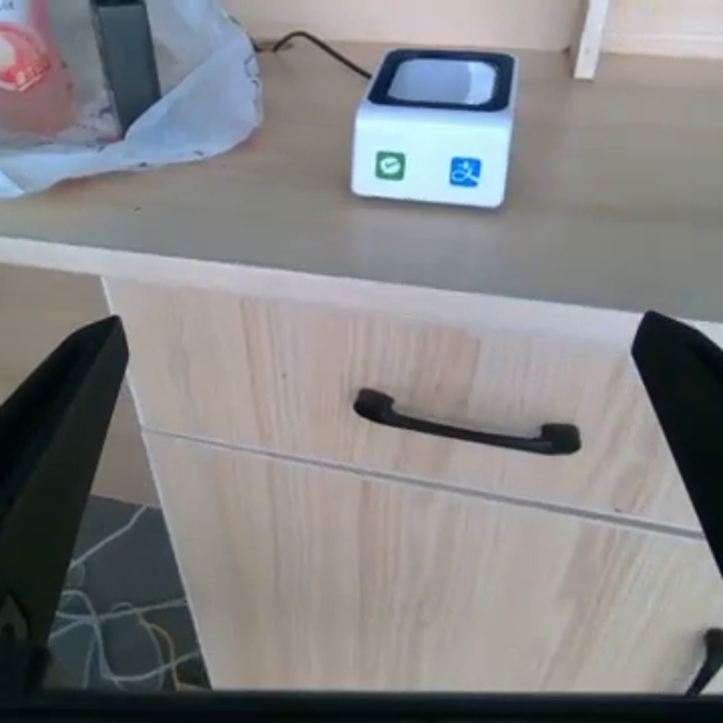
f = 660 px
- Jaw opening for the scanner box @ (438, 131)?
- 0.092m
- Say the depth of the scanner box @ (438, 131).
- 0.389m
